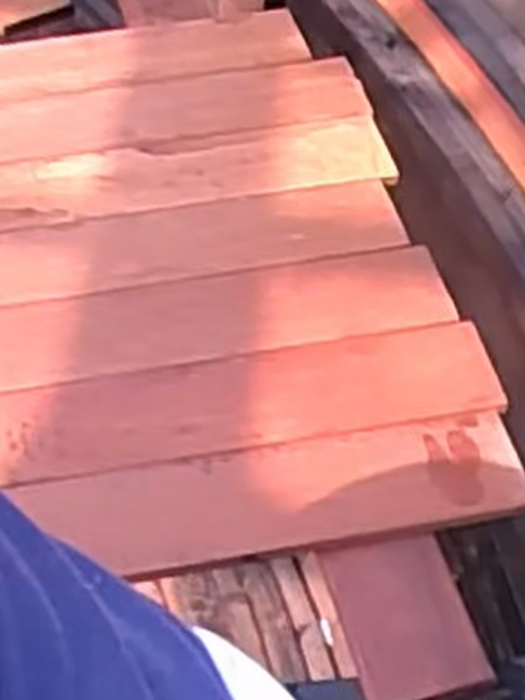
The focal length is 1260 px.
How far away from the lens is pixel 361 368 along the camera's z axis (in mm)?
756

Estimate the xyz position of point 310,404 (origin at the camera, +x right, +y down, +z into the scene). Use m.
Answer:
(0.028, 0.031, 0.734)

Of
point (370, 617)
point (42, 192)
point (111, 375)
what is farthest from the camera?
point (42, 192)

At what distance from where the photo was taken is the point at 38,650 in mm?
286

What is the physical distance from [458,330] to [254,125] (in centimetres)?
21.9

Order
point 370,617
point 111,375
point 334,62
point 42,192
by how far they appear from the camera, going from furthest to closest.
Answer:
point 334,62
point 42,192
point 111,375
point 370,617

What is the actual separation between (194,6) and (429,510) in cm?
48.8

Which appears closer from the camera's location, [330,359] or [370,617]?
[370,617]

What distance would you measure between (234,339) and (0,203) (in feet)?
0.617

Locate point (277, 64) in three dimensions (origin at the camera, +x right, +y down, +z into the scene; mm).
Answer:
(12, -213, 925)

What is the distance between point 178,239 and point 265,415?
15.0cm

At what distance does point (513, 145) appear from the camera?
897mm

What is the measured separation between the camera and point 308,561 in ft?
2.234

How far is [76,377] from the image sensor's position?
0.742 meters

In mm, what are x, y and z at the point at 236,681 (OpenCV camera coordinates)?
(-7, 90, 352)

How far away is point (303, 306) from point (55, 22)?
342mm

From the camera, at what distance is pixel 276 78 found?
3.014 feet

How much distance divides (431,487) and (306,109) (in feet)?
1.065

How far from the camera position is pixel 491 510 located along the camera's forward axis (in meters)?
0.702

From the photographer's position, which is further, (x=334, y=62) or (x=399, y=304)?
(x=334, y=62)

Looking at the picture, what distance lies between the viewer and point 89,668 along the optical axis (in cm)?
29.8

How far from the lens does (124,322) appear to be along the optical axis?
77.0cm

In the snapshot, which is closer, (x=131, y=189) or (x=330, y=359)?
(x=330, y=359)
